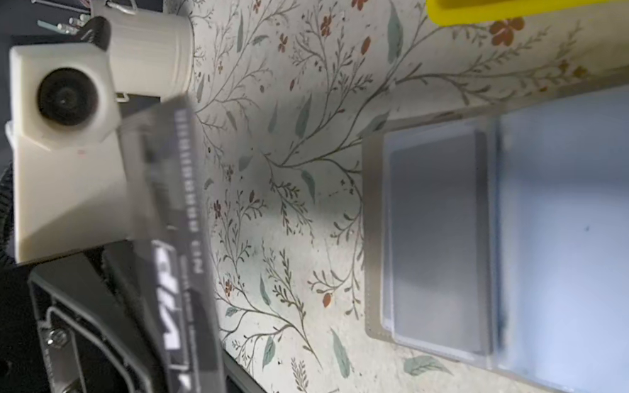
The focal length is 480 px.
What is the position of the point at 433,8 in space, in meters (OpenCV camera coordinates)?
(0.042, -0.065, 0.193)

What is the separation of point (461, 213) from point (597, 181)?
5.0 centimetres

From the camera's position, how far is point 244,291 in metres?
0.423

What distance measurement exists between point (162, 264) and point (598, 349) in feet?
0.484

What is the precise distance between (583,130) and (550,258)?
0.042 metres

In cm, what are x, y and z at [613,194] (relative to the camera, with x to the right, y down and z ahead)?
(9.3, 0.1, 17.2)

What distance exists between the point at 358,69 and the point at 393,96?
0.037 metres

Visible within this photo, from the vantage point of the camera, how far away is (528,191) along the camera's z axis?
0.195m

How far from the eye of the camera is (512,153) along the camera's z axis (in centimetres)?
20.2

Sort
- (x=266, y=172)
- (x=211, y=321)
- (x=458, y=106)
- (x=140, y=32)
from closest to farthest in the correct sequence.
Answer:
(x=211, y=321) → (x=458, y=106) → (x=266, y=172) → (x=140, y=32)

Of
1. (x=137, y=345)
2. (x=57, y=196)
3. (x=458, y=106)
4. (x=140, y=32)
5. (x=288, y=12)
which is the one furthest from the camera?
(x=140, y=32)

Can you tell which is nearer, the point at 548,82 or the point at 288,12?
the point at 548,82

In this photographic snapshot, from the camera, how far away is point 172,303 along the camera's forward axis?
0.099 meters

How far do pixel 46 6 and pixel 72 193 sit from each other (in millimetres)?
586

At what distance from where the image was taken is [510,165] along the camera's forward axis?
202 mm

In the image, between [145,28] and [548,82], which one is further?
[145,28]

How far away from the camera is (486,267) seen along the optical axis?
0.204 metres

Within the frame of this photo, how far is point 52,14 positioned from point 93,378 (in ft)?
2.077

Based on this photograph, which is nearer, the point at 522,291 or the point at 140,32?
the point at 522,291

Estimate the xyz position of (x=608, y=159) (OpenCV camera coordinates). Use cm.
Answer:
(9.2, -1.0, 17.3)

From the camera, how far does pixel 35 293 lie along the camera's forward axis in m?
0.153

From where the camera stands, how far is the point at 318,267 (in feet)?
1.071

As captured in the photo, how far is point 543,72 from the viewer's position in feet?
0.663
